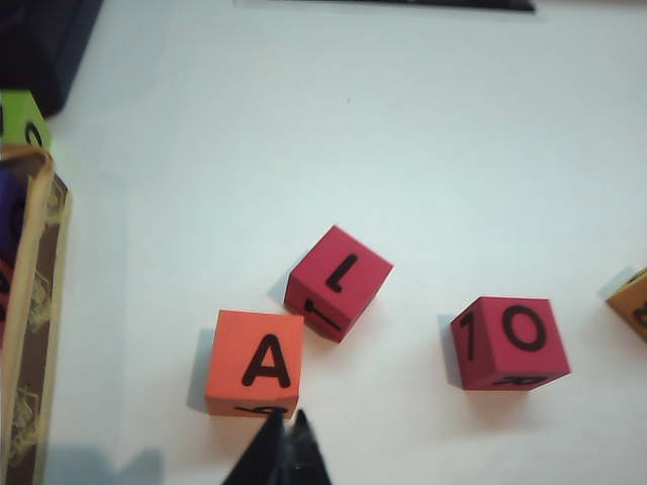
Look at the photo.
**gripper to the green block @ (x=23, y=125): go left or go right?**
left

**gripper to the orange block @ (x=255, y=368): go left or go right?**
left

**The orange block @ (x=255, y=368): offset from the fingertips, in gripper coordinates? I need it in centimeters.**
left: 3.6 cm, down: 10.8 cm, forward: 12.8 cm

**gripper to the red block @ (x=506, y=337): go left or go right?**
right

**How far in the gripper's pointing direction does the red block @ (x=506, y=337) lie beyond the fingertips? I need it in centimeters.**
~16.5 cm

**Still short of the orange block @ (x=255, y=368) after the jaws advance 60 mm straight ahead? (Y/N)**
Y

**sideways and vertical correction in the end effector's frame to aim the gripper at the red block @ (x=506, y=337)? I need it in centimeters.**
right: 12.0 cm, down: 11.7 cm

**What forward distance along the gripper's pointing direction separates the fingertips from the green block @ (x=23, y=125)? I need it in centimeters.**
~26.3 cm

